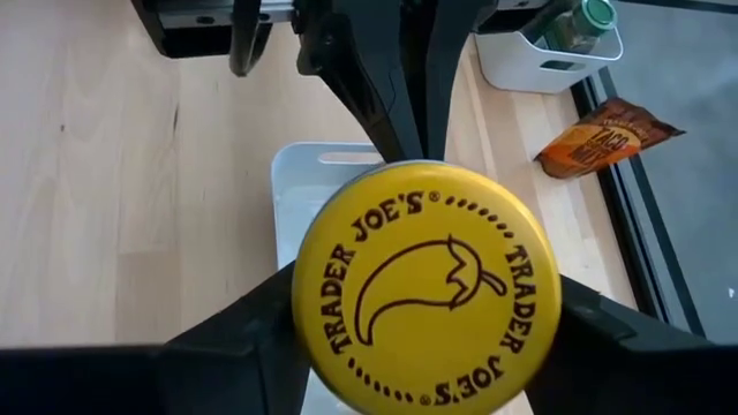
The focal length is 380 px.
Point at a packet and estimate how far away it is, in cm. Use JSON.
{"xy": [620, 128], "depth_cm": 36.4}
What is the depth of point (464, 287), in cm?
6.4
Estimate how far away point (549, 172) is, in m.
0.44
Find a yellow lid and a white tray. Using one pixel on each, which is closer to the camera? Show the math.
Yellow lid: at (427, 288), depth: about 6.5 cm
White tray: at (314, 166), depth: about 31.5 cm
Compare the depths: 6.5 < 31.5
Closer to the camera: yellow lid
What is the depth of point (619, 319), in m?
0.07
